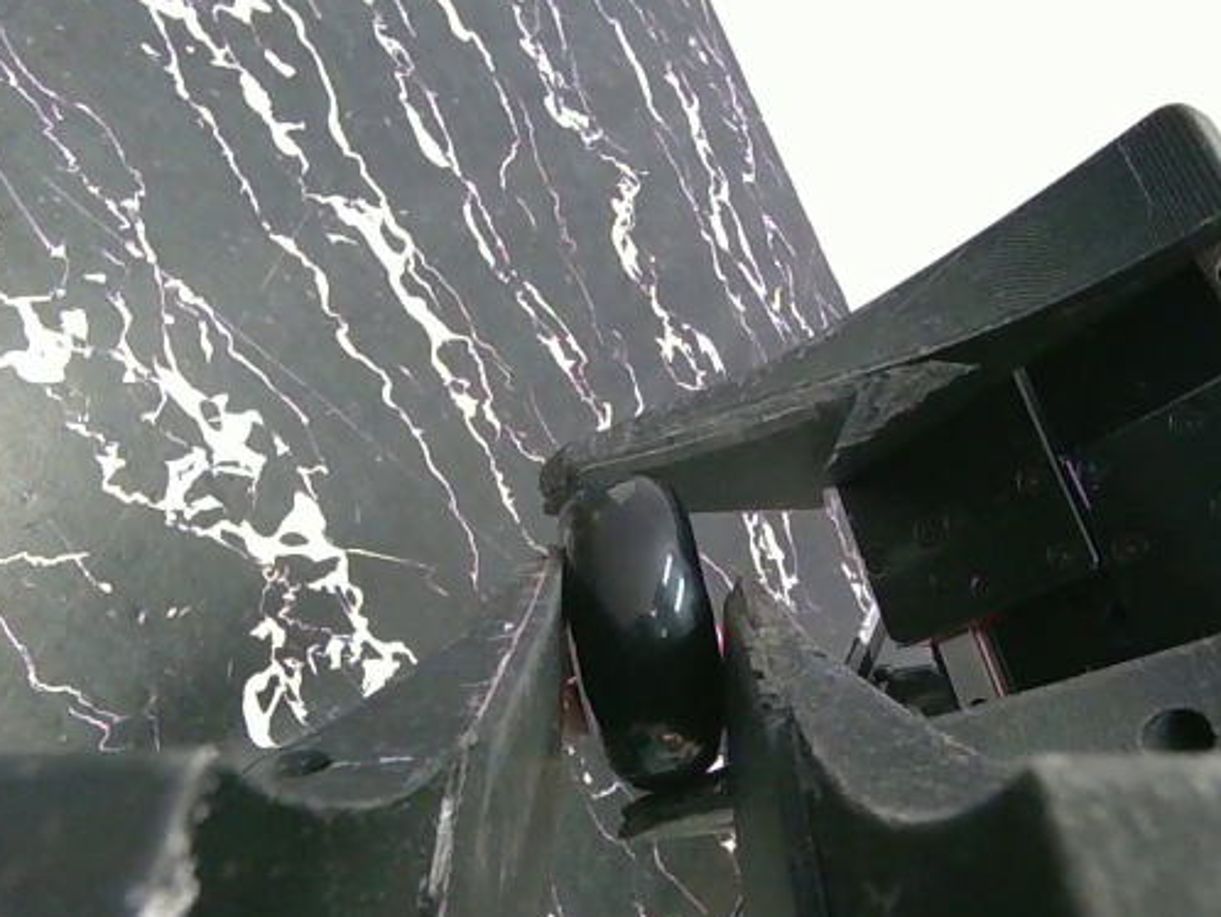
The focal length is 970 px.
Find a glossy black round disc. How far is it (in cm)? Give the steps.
Pixel: (638, 609)
Opposite edges: (612, 485), (674, 785)
Size in pixels = sqrt((674 - 612)**2 + (785 - 485)**2) = 306 px
True size ~ 4.4 cm
Depth = focal length * true size / size in pixels = 970 * 4.4 / 306 = 13.9 cm
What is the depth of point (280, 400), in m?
0.293
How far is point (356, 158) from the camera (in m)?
0.345
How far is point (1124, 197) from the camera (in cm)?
15.3
